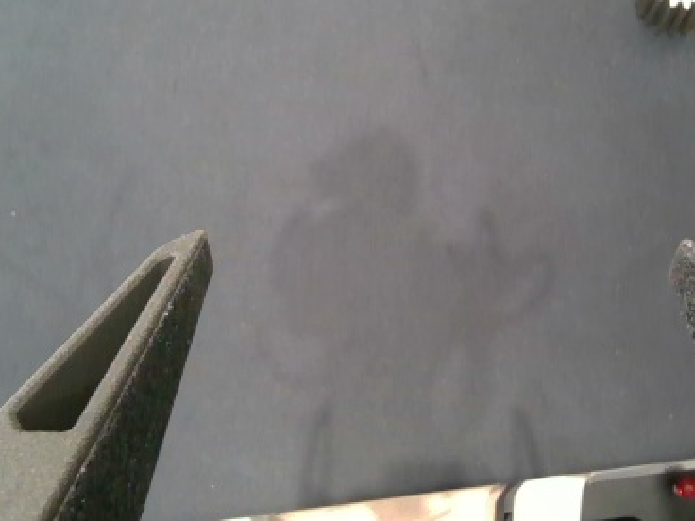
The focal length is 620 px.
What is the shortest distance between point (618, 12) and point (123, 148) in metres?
0.325

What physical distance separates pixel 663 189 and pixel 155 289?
0.332 metres

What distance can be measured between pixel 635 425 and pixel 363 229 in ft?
0.612

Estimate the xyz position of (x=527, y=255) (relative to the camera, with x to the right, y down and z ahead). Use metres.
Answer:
(0.105, -0.003, 0.348)

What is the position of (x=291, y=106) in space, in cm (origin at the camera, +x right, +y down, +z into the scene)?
(-3.4, -9.6, 38.8)

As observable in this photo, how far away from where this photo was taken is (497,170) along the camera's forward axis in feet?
1.194

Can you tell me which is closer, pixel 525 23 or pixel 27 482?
pixel 27 482

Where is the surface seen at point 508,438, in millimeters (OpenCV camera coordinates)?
(87, 96, 323)

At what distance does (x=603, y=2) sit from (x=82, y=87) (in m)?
0.339

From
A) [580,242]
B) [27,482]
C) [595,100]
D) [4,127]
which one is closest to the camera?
[27,482]

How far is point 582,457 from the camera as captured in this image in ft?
1.039

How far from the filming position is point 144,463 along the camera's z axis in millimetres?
93

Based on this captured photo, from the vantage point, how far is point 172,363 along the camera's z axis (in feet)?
0.351

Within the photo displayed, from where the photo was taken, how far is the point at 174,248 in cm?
11.5

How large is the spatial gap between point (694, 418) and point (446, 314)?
0.475ft

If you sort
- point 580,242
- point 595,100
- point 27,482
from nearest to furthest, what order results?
point 27,482 → point 580,242 → point 595,100

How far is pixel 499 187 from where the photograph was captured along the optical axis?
0.361 m

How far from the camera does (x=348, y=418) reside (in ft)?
1.097

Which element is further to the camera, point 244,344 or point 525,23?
point 525,23

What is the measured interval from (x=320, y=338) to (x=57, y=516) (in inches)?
11.00

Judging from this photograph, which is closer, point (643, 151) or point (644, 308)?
point (644, 308)

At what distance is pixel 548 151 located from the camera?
1.193 feet

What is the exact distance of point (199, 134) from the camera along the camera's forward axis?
1.272 ft
